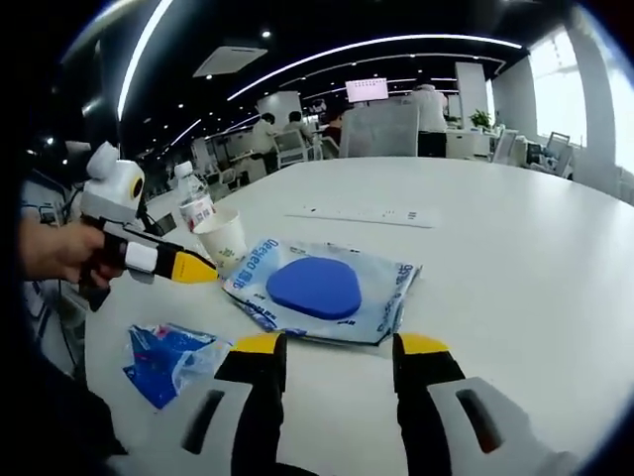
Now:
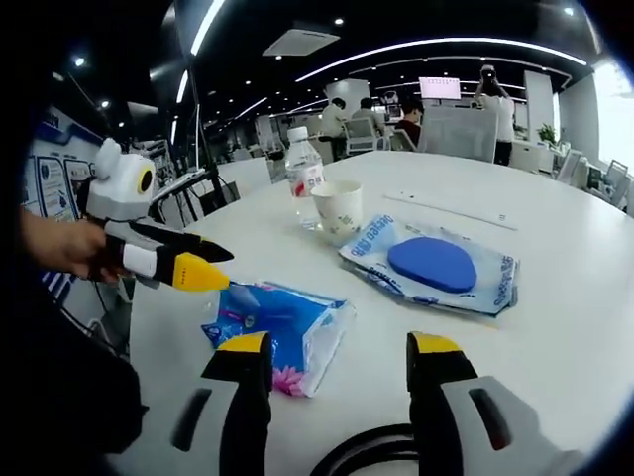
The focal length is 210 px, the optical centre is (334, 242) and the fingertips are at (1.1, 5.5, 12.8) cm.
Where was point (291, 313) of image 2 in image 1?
[165, 356]
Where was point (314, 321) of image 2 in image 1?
[177, 363]
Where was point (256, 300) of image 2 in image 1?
[147, 344]
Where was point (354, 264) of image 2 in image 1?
[234, 298]
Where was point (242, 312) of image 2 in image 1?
[146, 354]
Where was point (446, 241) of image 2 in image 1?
[330, 258]
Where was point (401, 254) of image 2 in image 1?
[279, 281]
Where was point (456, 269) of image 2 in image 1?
[336, 291]
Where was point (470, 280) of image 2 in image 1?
[351, 302]
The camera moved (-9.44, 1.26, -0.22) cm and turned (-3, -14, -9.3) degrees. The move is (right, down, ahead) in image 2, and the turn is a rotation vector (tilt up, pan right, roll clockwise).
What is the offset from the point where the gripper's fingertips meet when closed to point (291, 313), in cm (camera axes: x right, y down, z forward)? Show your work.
In image 1: (165, 356)
Lens distortion: too large to triangulate
Depth ≈ 16.2 cm
Right of the camera ≈ -3.5 cm
Down from the camera ≈ 5.8 cm
From the fingertips = (right, down, depth) - fingertips = (-3.5, 5.8, 16.2) - (1.1, 5.5, 12.8) = (-4.6, 0.3, 3.4) cm
Would closing now pinch that exact spot? no
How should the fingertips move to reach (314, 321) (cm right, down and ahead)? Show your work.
In image 1: (177, 363)
Lens distortion: too large to triangulate
Depth ≈ 15.0 cm
Right of the camera ≈ -1.5 cm
Down from the camera ≈ 6.0 cm
From the fingertips = (right, down, depth) - fingertips = (-1.5, 6.0, 15.0) - (1.1, 5.5, 12.8) = (-2.6, 0.5, 2.2) cm
Would closing now pinch that exact spot? no
